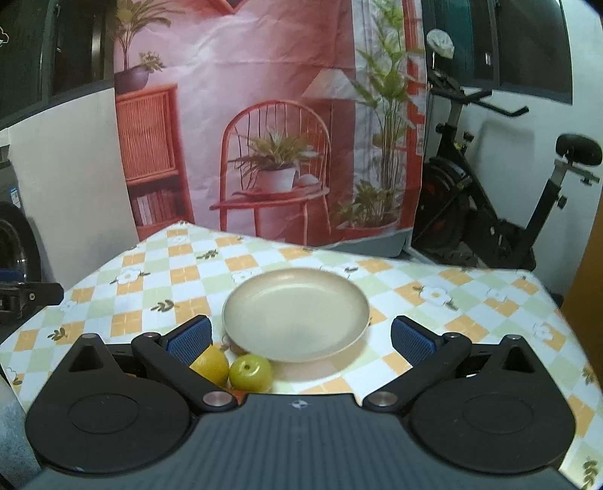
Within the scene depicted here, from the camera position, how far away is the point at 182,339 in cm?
10.1

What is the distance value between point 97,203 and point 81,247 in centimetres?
23.8

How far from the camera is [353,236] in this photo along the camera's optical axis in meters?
1.246

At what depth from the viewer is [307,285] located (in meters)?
0.443

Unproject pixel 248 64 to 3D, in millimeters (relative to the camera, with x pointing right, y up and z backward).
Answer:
(-170, 608, -773)

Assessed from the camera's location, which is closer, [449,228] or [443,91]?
[443,91]

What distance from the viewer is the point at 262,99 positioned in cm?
84.8

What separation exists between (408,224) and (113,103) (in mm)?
1490

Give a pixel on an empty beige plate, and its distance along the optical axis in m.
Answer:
[296,320], 0.377 m

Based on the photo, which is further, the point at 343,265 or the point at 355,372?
the point at 343,265

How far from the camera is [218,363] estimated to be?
259 millimetres

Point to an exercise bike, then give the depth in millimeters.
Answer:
(490,219), 897 millimeters

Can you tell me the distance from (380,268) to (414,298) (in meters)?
0.104

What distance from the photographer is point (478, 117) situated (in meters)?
1.181

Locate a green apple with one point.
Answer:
[251, 373]

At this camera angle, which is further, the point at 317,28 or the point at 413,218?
the point at 413,218

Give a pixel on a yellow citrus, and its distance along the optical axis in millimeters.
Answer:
(211, 364), 254 millimeters

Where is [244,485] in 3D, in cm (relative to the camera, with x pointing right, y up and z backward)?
(-0.9, -3.8, -3.2)

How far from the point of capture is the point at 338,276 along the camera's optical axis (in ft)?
1.412

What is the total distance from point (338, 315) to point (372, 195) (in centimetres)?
90.9

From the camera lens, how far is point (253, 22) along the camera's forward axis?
0.706 metres
